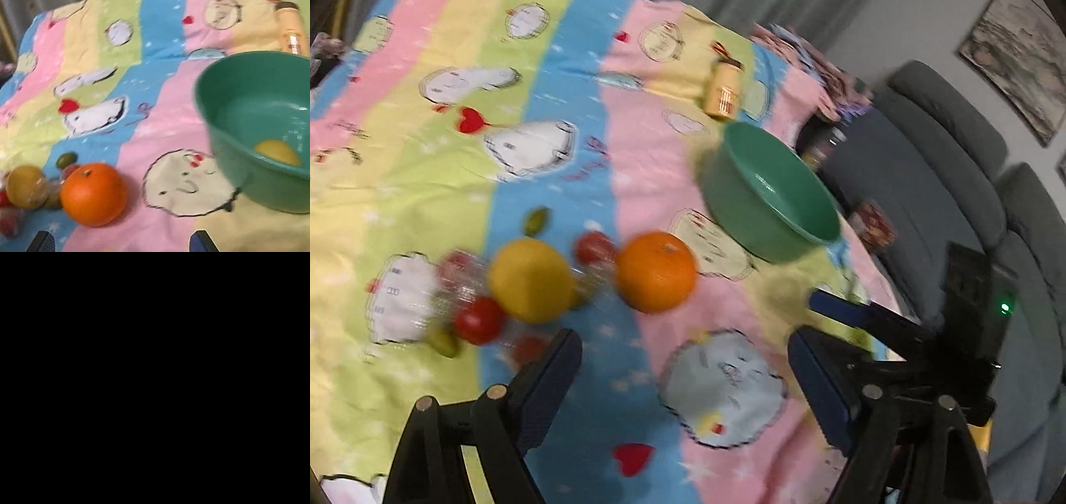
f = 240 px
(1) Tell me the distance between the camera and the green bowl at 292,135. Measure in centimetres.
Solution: 27.2
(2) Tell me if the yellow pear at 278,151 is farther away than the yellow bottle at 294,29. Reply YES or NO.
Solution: NO
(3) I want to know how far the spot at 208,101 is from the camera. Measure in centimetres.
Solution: 25.6
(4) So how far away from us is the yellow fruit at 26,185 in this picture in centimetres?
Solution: 23.0
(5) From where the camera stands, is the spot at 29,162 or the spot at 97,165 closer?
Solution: spot at 97,165
